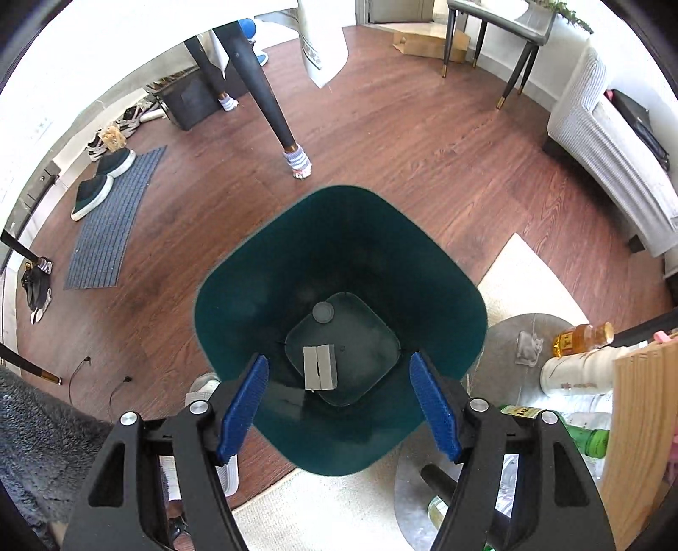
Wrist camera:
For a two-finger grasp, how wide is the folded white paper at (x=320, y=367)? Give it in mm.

57 mm.

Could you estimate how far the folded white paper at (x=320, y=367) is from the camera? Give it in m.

0.423 m.

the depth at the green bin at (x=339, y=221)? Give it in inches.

11.8 in.

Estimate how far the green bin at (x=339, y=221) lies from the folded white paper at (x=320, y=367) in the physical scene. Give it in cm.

24.8 cm.

